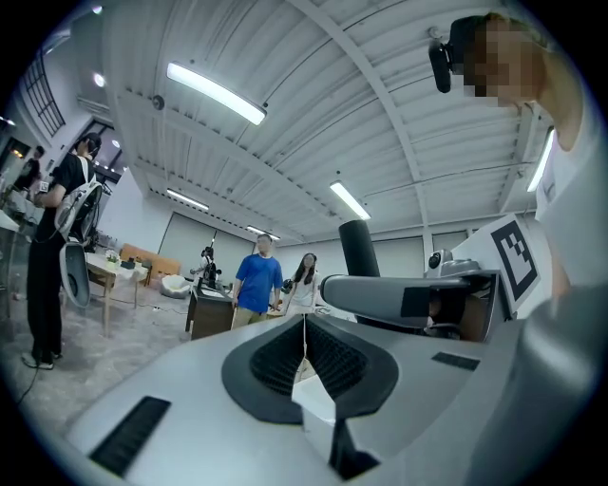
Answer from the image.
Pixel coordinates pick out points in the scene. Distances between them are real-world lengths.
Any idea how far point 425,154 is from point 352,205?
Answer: 1.35 m
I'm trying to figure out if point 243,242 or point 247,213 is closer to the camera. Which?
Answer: Point 247,213
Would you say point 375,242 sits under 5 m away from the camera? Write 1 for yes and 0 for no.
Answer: 1
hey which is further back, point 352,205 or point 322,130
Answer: Point 352,205
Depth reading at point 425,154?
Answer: 1.38 m
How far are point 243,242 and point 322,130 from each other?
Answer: 4.49 m
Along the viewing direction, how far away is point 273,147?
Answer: 1.85 m
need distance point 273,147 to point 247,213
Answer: 2.40 m
